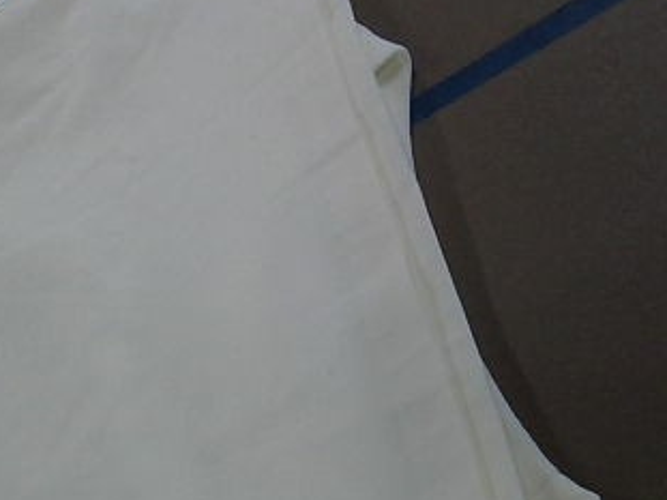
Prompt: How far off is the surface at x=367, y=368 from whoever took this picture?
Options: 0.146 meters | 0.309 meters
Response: 0.309 meters

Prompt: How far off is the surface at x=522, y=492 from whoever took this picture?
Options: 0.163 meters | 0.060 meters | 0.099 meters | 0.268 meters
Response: 0.268 meters

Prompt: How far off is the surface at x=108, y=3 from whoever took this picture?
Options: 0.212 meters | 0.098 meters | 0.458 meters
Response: 0.458 meters

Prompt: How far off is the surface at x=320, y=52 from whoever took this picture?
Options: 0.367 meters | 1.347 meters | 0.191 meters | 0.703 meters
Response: 0.367 meters

